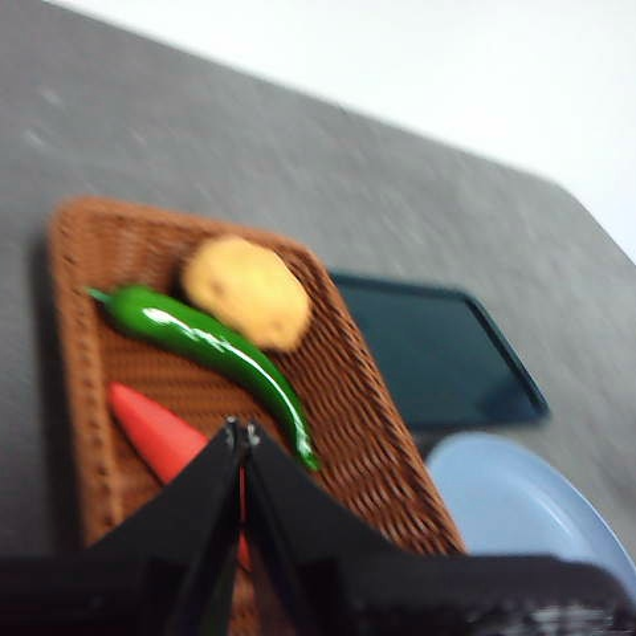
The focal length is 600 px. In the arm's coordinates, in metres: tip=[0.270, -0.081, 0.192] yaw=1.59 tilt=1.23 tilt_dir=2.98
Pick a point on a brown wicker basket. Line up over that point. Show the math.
Brown wicker basket: at (74, 345)
Spot straight below the gripper: below the picture
Error right in the picture ≈ -0.031 m
Error up in the picture ≈ 0.119 m
Picture right, in the arm's axes = (cos(yaw), sin(yaw)) = (cos(1.59), sin(1.59)) = (-0.019, 1.000)
Picture up, in the arm's axes = (-sin(yaw), cos(yaw)) = (-1.000, -0.019)
Move = error right × picture right + error up × picture up = -0.031 × (-0.019, 1.000) + 0.119 × (-1.000, -0.019) = (-0.118, -0.033) m
Target = tip + move = (0.270, -0.081) + (-0.118, -0.033) = (0.152, -0.114) m
Length of the move = √((-0.118)² + (-0.033)²) = 0.123 m
Already lined up (within 0.02 m)? 0.123 ≥ 0.02, so no
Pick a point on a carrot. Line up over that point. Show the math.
Carrot: at (155, 429)
Spot straight below the gripper: below the picture
Error right in the picture ≈ 0.022 m
Error up in the picture ≈ 0.108 m
Picture right, in the arm's axes = (cos(yaw), sin(yaw)) = (cos(1.59), sin(1.59)) = (-0.019, 1.000)
Picture up, in the arm's axes = (-sin(yaw), cos(yaw)) = (-1.000, -0.019)
Move = error right × picture right + error up × picture up = 0.022 × (-0.019, 1.000) + 0.108 × (-1.000, -0.019) = (-0.108, 0.020) m
Target = tip + move = (0.270, -0.081) + (-0.108, 0.020) = (0.162, -0.061) m
Length of the move = √((-0.108)² + 0.020²) = 0.110 m
Already lined up (within 0.02 m)? 0.110 ≥ 0.02, so no
